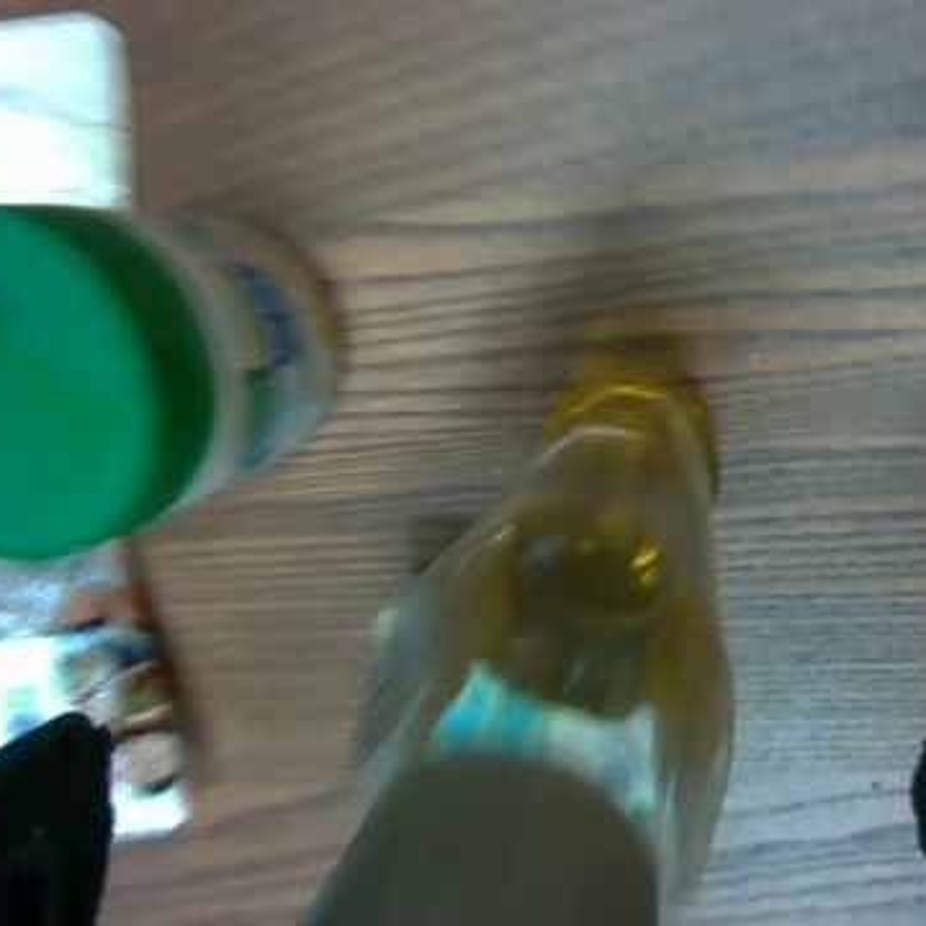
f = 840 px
**In its own camera frame, must the tool tip rise or drop to point straight at the jar at (93, 348)?**
up

**Sideways, where's the jar at (93, 348) compared to the fingertips (m)?**
left by 0.076

**How far does the hand have to reach forward to get level with the jar at (93, 348) (m)? Just the number.**
0.066

